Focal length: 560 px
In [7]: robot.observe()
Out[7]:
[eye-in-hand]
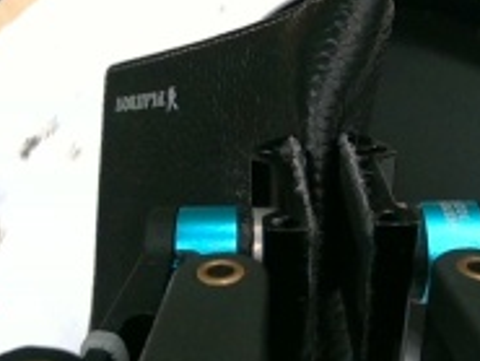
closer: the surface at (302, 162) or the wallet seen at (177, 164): The surface at (302, 162).
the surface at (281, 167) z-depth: 11cm.
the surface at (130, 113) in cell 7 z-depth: 18cm.
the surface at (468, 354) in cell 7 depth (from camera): 7cm.
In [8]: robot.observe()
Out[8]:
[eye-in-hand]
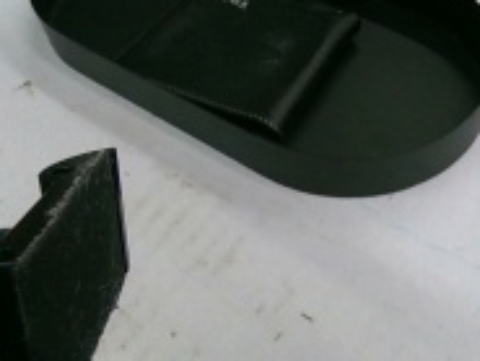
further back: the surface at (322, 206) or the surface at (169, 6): The surface at (169, 6).
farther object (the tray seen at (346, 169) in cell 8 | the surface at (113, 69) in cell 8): The surface at (113, 69) in cell 8.
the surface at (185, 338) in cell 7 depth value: 6cm.
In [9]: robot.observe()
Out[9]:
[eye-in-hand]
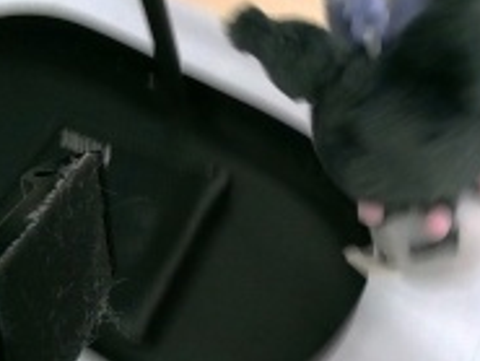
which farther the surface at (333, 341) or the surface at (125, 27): The surface at (125, 27).
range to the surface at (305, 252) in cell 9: 29cm.
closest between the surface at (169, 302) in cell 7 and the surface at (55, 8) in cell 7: The surface at (169, 302) in cell 7.
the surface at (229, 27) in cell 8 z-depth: 33cm.
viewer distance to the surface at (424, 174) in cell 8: 27cm.
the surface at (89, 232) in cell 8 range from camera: 10cm.
